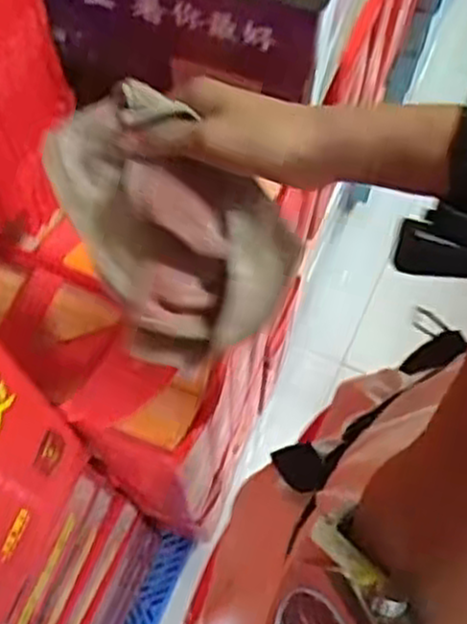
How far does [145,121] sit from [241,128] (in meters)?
0.060

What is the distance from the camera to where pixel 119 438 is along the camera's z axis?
677mm

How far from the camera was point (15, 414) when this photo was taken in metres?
0.546

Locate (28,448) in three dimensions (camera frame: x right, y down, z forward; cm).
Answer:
(-16.4, 11.0, 60.2)

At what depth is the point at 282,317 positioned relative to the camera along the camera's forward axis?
4.046 ft

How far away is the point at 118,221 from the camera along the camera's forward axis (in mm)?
537

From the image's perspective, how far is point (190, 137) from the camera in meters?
0.494

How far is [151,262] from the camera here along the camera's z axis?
0.549 m

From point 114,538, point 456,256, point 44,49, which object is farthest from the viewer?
point 114,538

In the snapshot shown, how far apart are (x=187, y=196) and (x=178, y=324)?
9.6 centimetres

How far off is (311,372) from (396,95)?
0.582 metres

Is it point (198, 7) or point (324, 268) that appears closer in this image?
point (198, 7)

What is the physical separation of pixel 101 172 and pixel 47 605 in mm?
603

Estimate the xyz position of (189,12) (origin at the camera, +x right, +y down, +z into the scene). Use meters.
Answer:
(-0.036, -0.235, 0.640)

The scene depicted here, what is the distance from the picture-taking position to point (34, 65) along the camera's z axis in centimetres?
60.8

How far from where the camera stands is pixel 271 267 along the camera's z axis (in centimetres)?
56.6

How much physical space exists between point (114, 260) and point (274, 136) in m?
0.141

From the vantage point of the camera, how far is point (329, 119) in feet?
1.570

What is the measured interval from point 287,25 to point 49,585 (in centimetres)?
65.6

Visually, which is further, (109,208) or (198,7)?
(198,7)

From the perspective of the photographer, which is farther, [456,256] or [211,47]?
[211,47]

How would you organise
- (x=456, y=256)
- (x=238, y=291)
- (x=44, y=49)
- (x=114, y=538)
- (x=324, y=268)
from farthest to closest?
1. (x=324, y=268)
2. (x=114, y=538)
3. (x=44, y=49)
4. (x=238, y=291)
5. (x=456, y=256)

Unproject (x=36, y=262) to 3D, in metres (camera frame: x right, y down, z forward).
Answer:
(-0.198, -0.048, 0.774)
